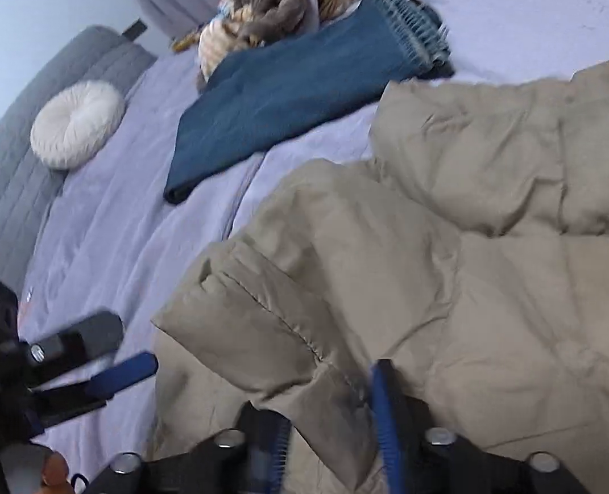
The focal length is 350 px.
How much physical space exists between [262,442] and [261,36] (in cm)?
60.1

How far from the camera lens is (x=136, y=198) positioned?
0.597 metres

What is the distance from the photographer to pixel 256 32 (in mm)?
508

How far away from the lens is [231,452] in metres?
0.070

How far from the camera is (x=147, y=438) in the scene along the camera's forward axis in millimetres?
290

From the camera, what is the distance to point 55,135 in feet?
3.128

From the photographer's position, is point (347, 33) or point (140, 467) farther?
point (347, 33)

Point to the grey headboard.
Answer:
(0, 170)

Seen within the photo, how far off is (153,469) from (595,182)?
21.7cm

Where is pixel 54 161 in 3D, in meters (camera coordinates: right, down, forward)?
(-0.873, -0.323, 0.973)

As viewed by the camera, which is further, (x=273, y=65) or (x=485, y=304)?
(x=273, y=65)

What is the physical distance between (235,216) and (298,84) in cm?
19.8

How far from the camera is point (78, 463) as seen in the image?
341mm

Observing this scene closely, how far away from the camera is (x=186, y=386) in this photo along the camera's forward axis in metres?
0.266

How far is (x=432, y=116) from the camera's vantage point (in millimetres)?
206

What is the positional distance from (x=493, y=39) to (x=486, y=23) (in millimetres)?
50

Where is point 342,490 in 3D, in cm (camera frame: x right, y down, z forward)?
(1.9, 13.5, 16.1)

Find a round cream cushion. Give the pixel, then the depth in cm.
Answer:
(77,124), 97.4 cm

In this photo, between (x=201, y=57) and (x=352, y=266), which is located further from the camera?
(x=201, y=57)
